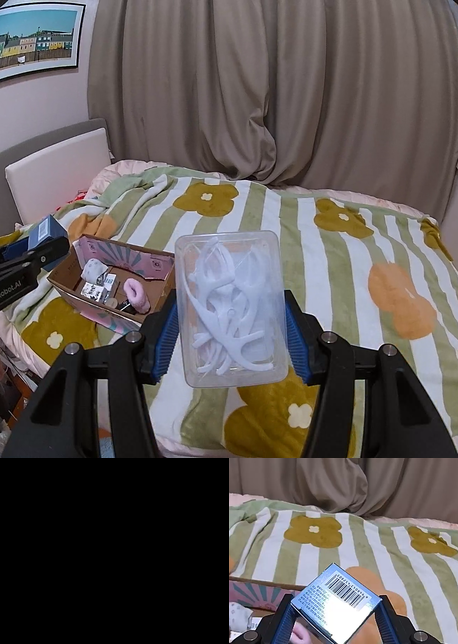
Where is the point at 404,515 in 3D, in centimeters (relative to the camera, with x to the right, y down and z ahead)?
(39.5, -22.5, 119.4)

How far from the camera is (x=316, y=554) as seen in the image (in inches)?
26.45

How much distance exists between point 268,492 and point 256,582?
2.664ft

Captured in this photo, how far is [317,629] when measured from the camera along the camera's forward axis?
0.091 meters

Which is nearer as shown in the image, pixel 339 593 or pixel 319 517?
pixel 339 593

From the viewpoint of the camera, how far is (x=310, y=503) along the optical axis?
109.1 cm

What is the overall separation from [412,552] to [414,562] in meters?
0.079

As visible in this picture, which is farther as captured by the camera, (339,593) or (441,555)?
(441,555)

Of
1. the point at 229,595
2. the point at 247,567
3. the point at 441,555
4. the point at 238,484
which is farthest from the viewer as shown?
the point at 238,484

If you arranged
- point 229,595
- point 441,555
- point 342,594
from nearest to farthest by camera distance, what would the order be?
point 342,594
point 229,595
point 441,555

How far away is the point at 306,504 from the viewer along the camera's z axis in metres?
1.113

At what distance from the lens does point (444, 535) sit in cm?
95.8

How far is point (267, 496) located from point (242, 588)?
805mm

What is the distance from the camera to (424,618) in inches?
19.31

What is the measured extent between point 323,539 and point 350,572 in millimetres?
219

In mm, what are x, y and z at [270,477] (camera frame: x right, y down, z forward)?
(-416, -425, 1002)

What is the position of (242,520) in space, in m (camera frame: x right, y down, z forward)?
(-0.445, -0.137, 0.767)

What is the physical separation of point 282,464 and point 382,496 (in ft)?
1.925

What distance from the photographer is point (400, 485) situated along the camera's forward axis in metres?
1.066

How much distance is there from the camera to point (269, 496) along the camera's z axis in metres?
1.053

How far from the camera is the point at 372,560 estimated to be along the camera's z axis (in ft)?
2.287

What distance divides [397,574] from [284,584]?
0.397 meters

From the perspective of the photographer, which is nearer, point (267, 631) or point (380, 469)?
point (267, 631)
